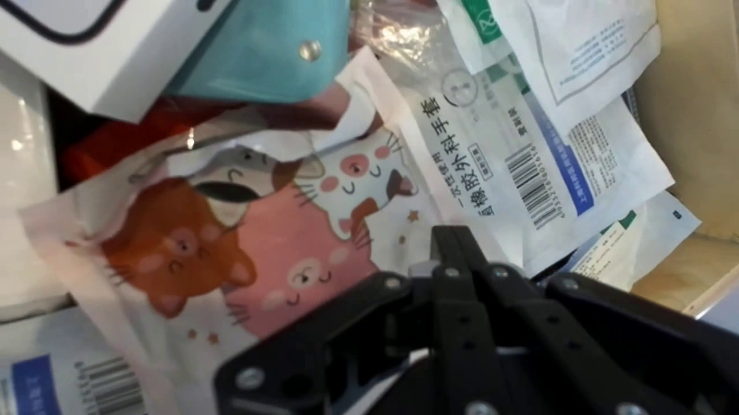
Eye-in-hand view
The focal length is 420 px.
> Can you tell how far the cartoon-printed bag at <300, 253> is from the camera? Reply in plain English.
Seen from the camera, the cartoon-printed bag at <300, 253> lies at a depth of 6.0 inches.
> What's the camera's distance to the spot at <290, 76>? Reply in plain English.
The camera is separated from the spot at <290, 76> by 6.2 inches.
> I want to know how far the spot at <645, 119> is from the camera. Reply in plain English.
The z-distance from the camera to the spot at <645, 119> is 11.1 inches.
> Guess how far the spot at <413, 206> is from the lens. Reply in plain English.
Relative to the camera, the spot at <413, 206> sits at a depth of 6.7 inches.
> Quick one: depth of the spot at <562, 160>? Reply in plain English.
The estimated depth of the spot at <562, 160> from the camera is 8.4 inches.
